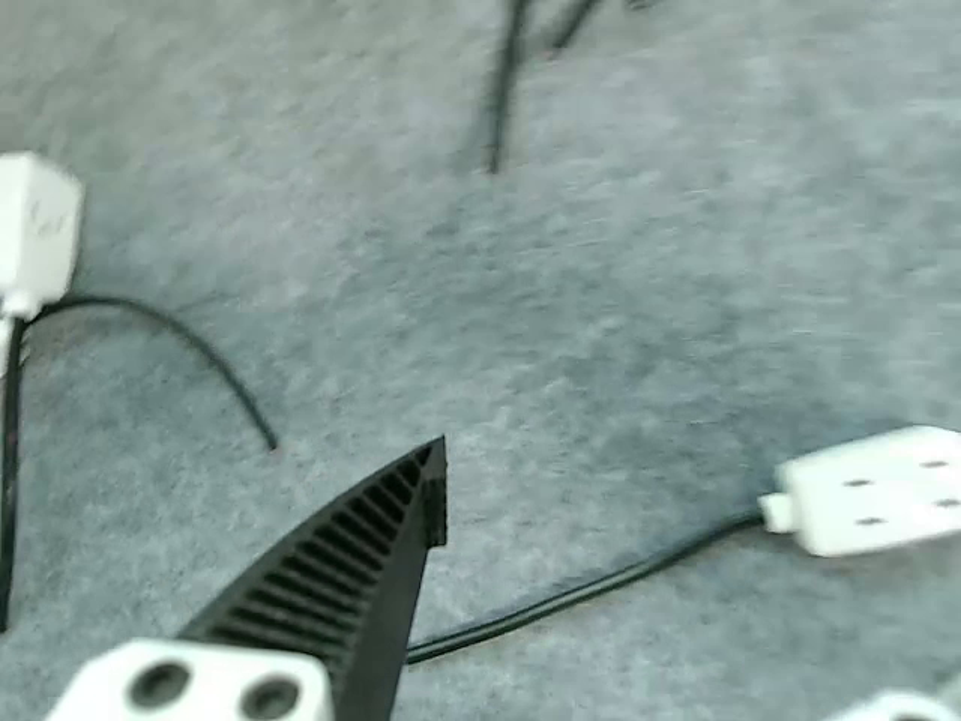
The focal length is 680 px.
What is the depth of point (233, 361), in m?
0.25
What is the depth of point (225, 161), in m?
0.26
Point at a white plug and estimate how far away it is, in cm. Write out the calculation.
Location: (879, 491)
Endpoints: (853, 442), (879, 549)
Span in the image = sqrt((879 - 853)^2 + (549 - 442)^2) = 110 px
Physical span ≈ 3.1 cm
Distance from the camera = focal length * physical span / span in the image = 680 * 3.1 / 110 = 19.2 cm
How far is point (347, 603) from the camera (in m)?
0.09
